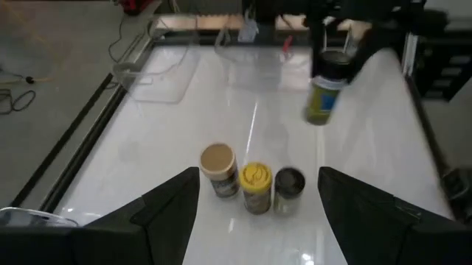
1. If a robot asked for the rightmost of the yellow lid at pixel 256,173 and the green-lidded spice jar at pixel 328,82 picked the yellow lid at pixel 256,173, did it make a mistake?
Options: yes | no
yes
2. Moving your eyes downward from the top of the picture, which do you hit first: the green-lidded spice jar at pixel 328,82 or the dark-lidded jar at pixel 289,177?
Options: the green-lidded spice jar | the dark-lidded jar
the green-lidded spice jar
3. Which way should the green-lidded spice jar at pixel 328,82 be pushed to move it toward the nearest side edge of the photo, left or right?
Options: right | left
right
